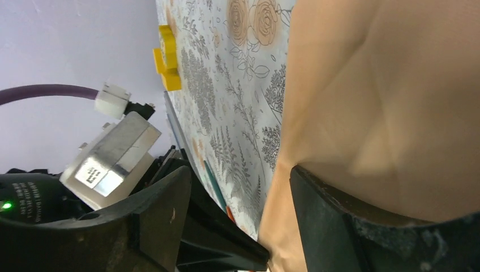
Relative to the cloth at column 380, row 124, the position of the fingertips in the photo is lower.
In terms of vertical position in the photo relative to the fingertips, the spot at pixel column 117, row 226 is further down.
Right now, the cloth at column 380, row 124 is 0.082 meters from the gripper tips.
